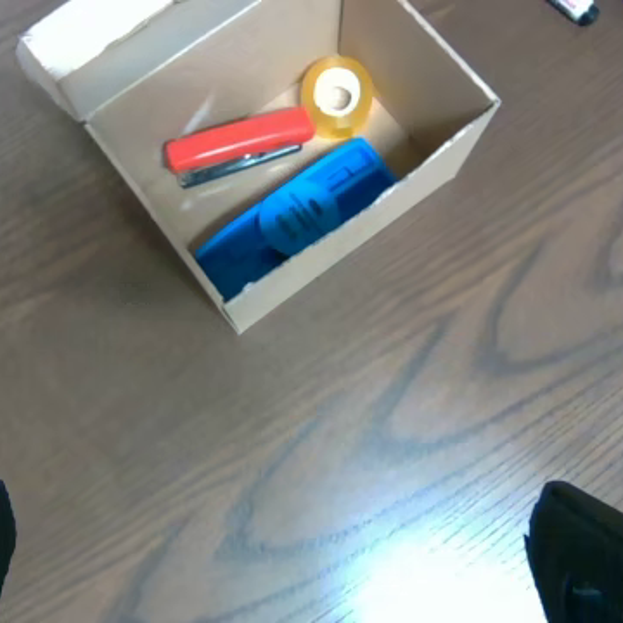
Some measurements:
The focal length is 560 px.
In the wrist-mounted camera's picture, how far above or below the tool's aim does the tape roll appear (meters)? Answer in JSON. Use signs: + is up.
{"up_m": 0.037}
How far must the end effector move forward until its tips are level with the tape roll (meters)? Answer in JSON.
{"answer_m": 0.355}
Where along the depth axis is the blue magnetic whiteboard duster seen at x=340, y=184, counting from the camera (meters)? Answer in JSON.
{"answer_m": 0.373}
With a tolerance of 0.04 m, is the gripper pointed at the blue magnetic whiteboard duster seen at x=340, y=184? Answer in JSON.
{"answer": false}
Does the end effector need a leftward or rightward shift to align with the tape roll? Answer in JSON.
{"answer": "right"}
